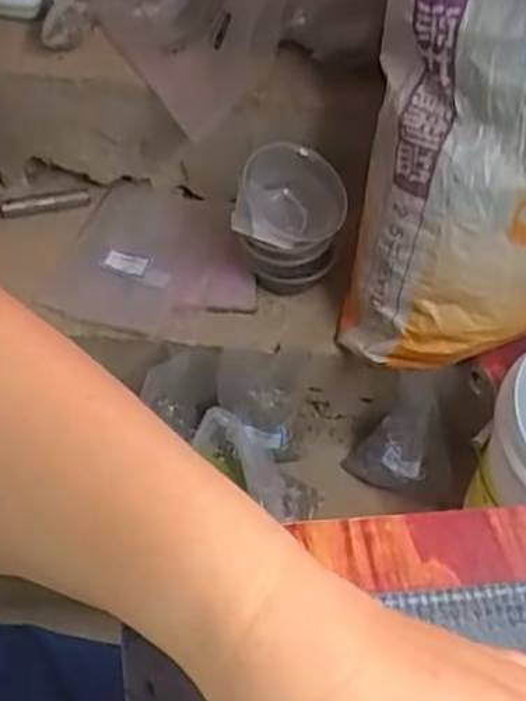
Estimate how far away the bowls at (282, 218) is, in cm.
93.1
